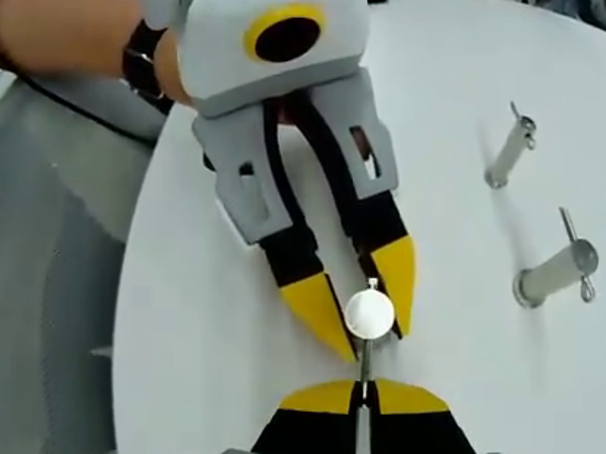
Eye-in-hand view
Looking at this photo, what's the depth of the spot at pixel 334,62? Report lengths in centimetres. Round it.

Approximately 11 cm

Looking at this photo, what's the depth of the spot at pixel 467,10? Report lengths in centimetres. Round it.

Approximately 32 cm

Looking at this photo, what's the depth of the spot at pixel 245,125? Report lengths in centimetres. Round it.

Approximately 13 cm

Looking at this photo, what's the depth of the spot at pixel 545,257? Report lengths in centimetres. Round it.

Approximately 16 cm

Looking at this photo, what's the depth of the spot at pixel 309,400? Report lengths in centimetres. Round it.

Approximately 8 cm

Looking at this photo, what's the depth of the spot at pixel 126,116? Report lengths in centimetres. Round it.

Approximately 26 cm

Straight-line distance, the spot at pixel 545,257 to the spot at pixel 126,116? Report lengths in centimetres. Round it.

Approximately 38 cm

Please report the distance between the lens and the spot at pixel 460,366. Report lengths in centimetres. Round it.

Approximately 15 cm

